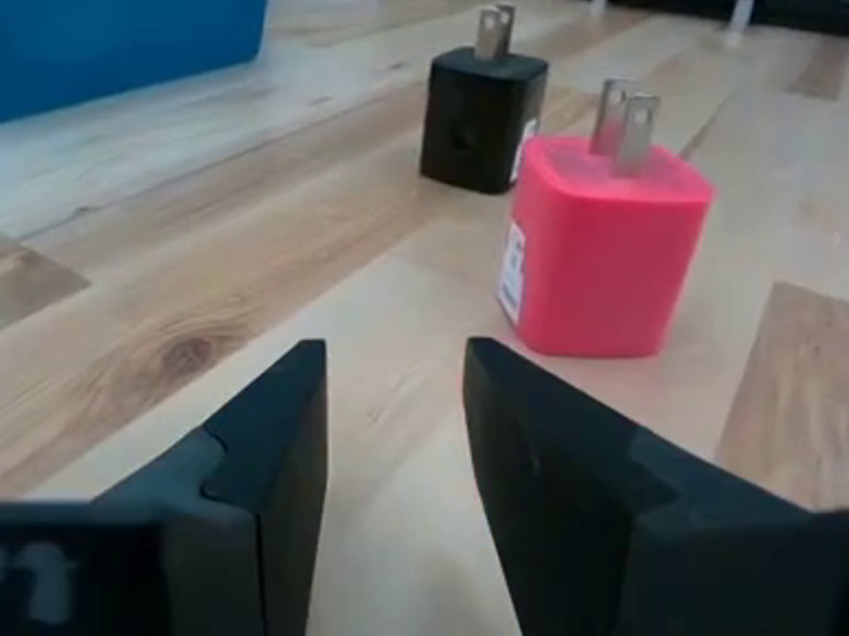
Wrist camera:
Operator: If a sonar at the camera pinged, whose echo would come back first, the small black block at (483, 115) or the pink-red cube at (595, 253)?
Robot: The pink-red cube.
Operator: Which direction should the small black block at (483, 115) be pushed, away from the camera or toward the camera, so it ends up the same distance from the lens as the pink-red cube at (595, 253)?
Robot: Toward the camera.
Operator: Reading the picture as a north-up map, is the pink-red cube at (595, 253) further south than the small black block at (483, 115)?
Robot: Yes.
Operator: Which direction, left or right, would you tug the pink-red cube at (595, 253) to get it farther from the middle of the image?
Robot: Right.
